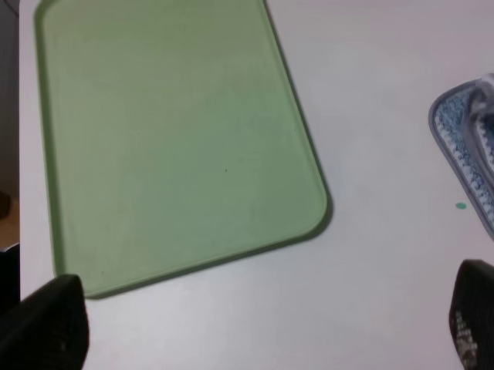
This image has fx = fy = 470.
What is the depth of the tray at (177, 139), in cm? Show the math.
Real size ≈ 27.9 cm
Opposite edges: (44, 151), (306, 128)
Apparent size = sqrt((306 - 44)^2 + (151 - 128)^2) = 263 px
Depth = focal length * real size / apparent size = 470 * 27.9 / 263 = 49.9 cm
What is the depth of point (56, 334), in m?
0.095
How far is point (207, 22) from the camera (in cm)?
53.4
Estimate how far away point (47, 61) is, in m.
0.557
